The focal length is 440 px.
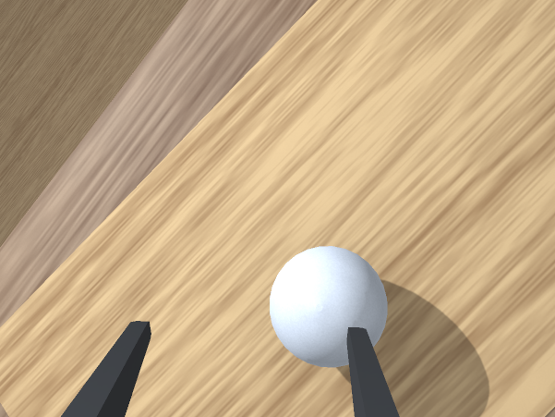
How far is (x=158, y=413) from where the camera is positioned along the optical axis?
252 mm

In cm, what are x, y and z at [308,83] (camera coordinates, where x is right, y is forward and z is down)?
(1.9, 26.5, -7.6)

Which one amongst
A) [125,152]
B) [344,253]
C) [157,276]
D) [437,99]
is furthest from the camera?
[125,152]

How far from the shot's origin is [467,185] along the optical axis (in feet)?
0.766

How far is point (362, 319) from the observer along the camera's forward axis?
18.6cm

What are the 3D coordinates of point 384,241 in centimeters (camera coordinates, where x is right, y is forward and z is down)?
(5.9, 23.9, 1.8)

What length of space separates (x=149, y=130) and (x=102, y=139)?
0.113ft

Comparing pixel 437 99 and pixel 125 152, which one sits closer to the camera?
pixel 437 99

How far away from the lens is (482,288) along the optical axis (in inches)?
8.78

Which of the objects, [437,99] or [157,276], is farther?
[157,276]

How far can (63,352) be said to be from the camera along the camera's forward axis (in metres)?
0.273

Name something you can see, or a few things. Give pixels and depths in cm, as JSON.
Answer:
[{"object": "ball", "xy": [326, 304], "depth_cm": 18.5}]

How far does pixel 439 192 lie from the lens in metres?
0.236

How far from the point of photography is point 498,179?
0.230 m

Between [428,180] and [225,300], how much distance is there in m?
0.133

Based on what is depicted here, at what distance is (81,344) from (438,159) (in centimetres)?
23.7

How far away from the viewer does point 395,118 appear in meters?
0.249

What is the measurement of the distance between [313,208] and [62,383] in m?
0.185
